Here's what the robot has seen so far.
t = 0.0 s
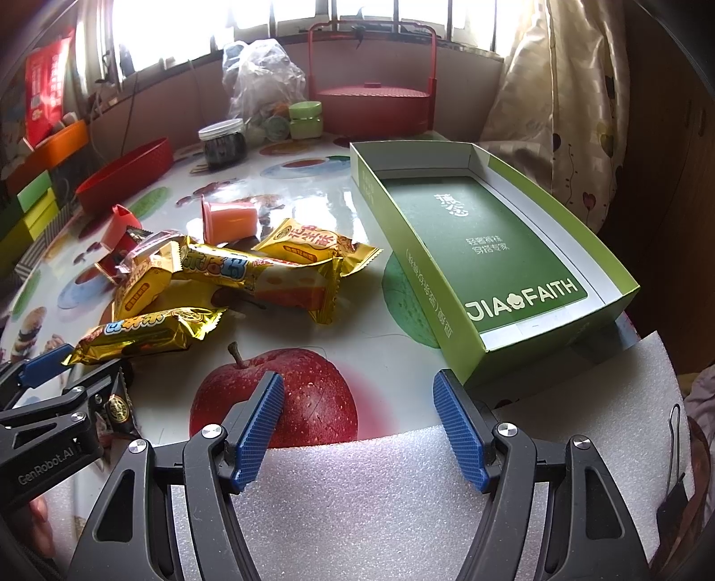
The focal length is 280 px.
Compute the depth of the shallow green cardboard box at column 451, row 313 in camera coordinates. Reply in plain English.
Close to 114 millimeters.
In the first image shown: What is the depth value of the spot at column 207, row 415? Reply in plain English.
112 millimeters.
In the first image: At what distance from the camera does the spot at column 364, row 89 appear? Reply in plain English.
Roughly 372 millimeters from the viewpoint.
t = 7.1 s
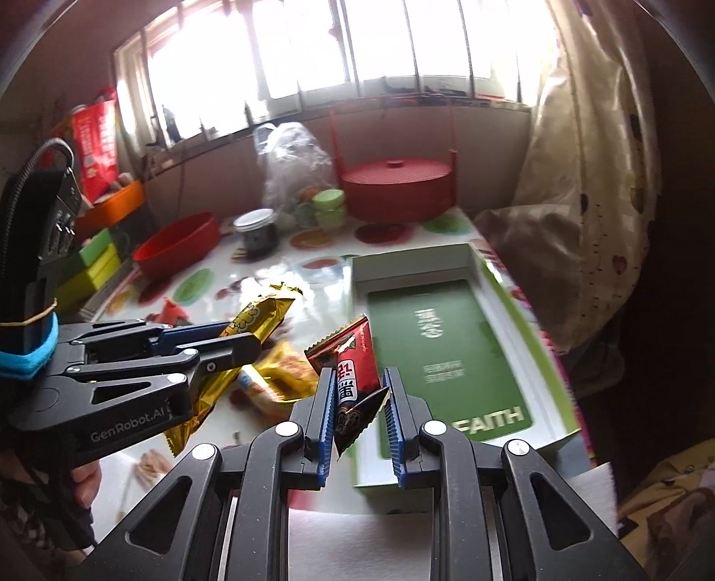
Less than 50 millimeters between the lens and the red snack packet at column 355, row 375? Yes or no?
No.
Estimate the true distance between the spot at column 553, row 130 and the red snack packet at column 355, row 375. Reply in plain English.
It comes to 714 millimeters.
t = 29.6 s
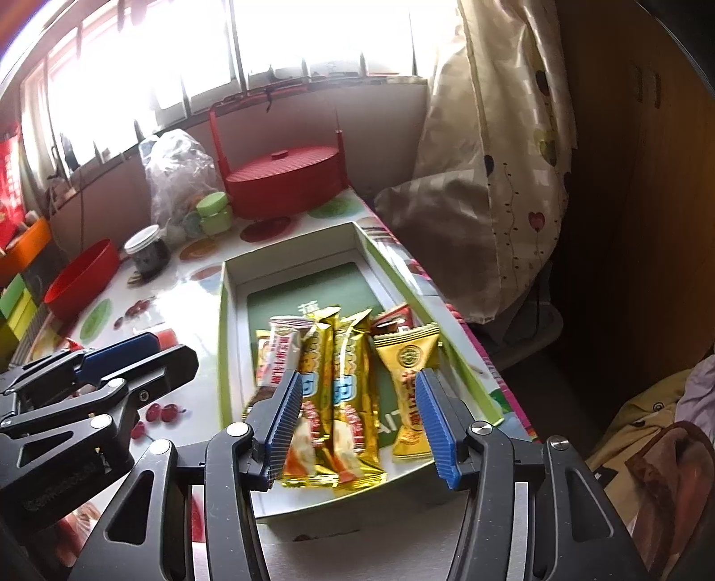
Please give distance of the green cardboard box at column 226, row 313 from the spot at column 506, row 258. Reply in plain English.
Close to 484 millimeters.
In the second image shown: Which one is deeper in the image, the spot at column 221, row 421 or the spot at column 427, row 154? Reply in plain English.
the spot at column 427, row 154
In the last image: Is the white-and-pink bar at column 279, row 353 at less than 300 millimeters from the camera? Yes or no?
Yes.
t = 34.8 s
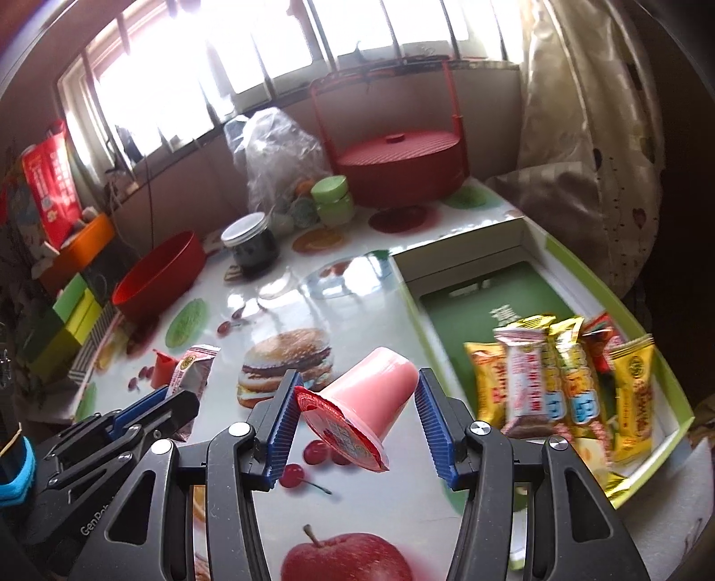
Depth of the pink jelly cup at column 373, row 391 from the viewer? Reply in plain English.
The camera is 98 millimeters from the pink jelly cup at column 373, row 391.
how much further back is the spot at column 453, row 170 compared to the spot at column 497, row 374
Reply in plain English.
Around 217 millimeters deeper.
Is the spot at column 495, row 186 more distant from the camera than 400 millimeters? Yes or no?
Yes.
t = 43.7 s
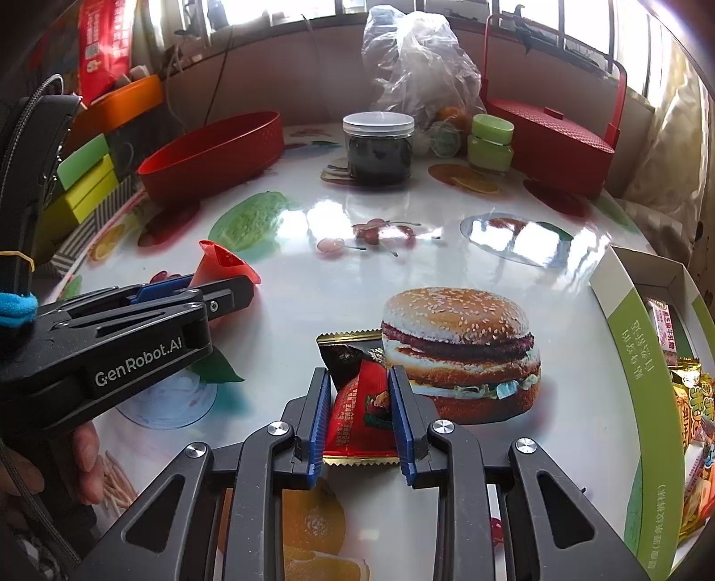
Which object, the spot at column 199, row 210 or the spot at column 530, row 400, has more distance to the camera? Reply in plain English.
Probably the spot at column 199, row 210.
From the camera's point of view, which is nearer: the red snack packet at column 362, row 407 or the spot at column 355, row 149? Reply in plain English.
The red snack packet at column 362, row 407 sits closer.
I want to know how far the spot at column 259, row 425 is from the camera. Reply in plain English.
About 117 millimeters from the camera.
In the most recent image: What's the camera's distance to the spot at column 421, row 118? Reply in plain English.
I'd say 264 millimeters.
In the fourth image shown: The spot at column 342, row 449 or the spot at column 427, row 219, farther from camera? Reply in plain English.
The farther one is the spot at column 427, row 219.
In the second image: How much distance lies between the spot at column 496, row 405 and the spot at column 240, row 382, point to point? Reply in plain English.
They're about 212 millimeters apart.
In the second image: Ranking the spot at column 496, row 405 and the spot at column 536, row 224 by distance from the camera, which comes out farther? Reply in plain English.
The spot at column 536, row 224 is further.
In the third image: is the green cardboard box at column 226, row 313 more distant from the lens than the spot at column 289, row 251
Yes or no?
No.
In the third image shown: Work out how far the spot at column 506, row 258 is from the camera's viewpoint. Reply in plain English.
Roughly 471 millimeters from the viewpoint.
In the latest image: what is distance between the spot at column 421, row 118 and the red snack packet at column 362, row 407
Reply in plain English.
Close to 315 millimeters.
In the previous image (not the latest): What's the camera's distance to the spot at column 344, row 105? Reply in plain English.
It's 447 millimeters away.
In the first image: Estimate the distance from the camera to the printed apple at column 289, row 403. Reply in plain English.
118 millimeters.
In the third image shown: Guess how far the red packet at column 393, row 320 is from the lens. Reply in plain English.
I'd estimate 199 millimeters.
